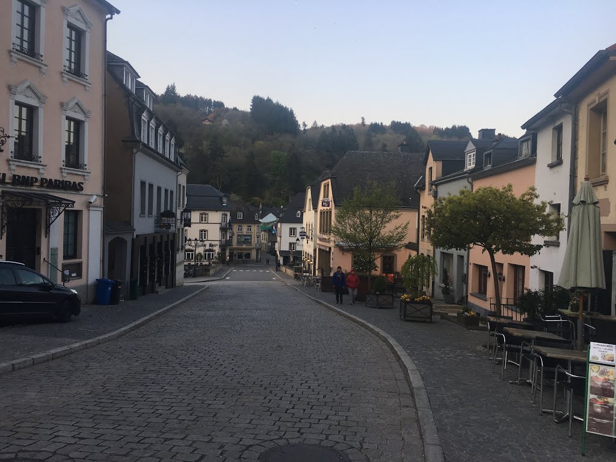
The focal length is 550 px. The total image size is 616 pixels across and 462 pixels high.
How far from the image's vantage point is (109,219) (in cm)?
2369

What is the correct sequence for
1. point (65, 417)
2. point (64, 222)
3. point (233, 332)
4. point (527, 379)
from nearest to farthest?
point (65, 417), point (527, 379), point (233, 332), point (64, 222)

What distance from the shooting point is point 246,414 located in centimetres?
676

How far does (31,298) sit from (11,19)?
8.15 meters

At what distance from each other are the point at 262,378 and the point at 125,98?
1804 centimetres

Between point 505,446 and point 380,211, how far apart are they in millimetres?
24036

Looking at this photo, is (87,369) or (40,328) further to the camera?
(40,328)

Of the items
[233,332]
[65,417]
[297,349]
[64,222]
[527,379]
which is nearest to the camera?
[65,417]

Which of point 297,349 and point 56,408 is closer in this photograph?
point 56,408

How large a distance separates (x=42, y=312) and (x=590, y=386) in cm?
1211

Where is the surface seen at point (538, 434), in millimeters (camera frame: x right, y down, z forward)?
(2636, 2320, 6234)

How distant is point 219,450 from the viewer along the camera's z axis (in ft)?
18.1

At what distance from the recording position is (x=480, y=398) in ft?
25.2

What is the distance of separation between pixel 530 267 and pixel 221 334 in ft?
32.8

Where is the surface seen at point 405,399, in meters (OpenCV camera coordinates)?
(1.39, 2.39, 7.77)

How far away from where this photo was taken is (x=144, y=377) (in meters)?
8.64

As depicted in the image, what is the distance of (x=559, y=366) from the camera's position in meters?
6.58

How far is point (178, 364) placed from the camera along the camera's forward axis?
979 centimetres

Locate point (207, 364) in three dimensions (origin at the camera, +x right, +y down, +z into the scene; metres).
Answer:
(-1.81, 2.40, 9.78)

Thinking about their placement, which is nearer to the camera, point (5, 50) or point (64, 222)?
point (5, 50)

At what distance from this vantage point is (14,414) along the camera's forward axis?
6.45 m

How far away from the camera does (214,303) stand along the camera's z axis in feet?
78.4

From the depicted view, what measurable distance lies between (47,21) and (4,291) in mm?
9208
